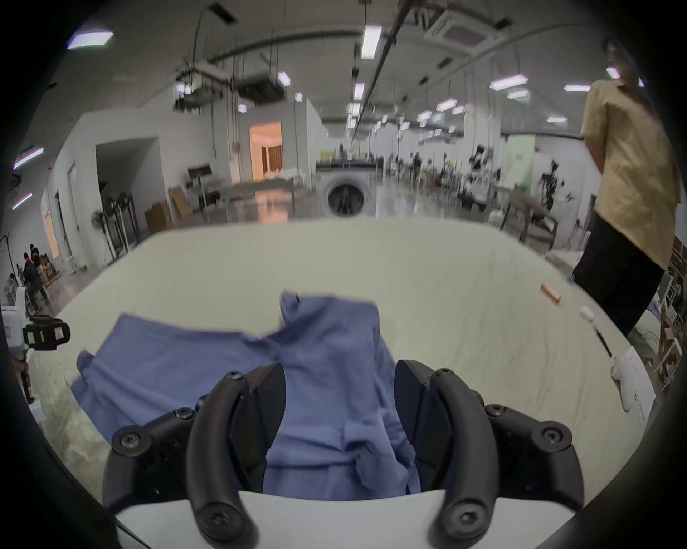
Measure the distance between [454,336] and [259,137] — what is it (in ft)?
24.010

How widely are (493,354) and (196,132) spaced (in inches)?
285.56

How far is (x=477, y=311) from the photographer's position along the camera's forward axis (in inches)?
13.68

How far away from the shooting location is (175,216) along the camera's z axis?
386.0cm

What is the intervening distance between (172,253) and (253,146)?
6.672 m

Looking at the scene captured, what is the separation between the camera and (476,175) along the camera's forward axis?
354.3cm

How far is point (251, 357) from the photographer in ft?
0.860

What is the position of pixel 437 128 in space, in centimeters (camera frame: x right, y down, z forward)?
(355.2, -556.8, 583.6)

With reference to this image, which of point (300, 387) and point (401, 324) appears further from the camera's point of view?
point (401, 324)

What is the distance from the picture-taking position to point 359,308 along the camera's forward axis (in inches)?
12.30

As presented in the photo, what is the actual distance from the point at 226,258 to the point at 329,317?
1.499 feet

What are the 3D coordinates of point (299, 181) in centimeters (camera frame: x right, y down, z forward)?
(-40.3, -85.2, 169.2)

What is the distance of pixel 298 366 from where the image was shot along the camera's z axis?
0.807 feet

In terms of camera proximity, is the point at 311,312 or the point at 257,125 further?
the point at 257,125

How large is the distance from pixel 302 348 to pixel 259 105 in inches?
292.97

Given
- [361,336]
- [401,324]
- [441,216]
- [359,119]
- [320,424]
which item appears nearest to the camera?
[320,424]

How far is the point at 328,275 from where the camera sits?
47.1cm

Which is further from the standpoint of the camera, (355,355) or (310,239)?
(310,239)

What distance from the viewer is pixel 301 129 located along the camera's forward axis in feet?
17.038

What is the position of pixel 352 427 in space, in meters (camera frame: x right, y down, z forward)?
(0.010, 0.164, 0.179)

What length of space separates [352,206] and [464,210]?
3.319 m

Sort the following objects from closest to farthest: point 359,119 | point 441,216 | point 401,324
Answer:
1. point 401,324
2. point 441,216
3. point 359,119

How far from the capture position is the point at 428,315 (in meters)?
0.348
